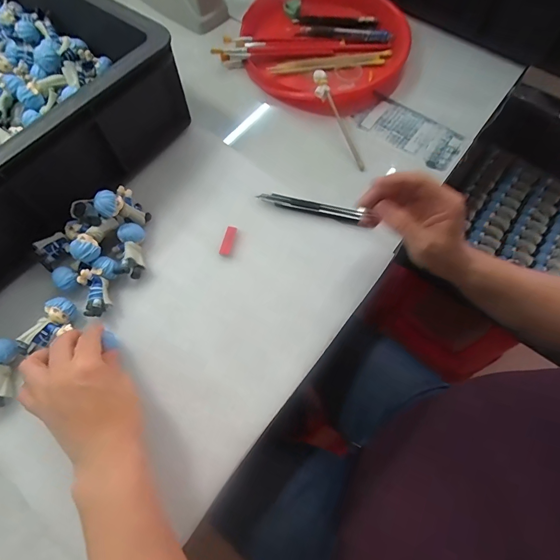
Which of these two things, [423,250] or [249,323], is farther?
[249,323]

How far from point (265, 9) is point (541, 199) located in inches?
26.16

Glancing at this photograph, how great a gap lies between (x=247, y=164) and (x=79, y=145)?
0.613 ft

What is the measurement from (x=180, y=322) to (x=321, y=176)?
28.8cm

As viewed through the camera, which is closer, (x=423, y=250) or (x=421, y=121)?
(x=423, y=250)

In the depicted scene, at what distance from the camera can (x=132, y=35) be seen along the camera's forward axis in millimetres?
412

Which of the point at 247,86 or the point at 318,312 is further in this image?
the point at 247,86

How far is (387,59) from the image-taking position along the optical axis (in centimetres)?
55.6

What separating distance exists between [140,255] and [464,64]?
0.62 meters

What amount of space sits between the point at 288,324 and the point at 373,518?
187 millimetres

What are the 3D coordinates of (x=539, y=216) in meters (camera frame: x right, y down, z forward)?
(0.537, -0.131, 0.739)

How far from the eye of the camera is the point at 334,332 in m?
0.37

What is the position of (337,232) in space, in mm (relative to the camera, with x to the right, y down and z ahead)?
(69, -57, 425)

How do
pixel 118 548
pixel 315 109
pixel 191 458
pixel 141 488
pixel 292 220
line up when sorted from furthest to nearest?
pixel 315 109 → pixel 292 220 → pixel 191 458 → pixel 141 488 → pixel 118 548

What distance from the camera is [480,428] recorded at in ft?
0.86

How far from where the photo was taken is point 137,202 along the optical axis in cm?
42.7

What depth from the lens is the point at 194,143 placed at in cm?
45.7

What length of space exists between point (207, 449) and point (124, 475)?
0.08 meters

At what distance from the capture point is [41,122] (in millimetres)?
333

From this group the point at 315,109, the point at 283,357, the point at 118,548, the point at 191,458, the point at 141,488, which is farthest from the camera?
the point at 315,109

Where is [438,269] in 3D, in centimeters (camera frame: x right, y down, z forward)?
(15.5, -1.1, 34.8)

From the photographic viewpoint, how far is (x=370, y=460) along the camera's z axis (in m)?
0.36

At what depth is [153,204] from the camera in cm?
42.4
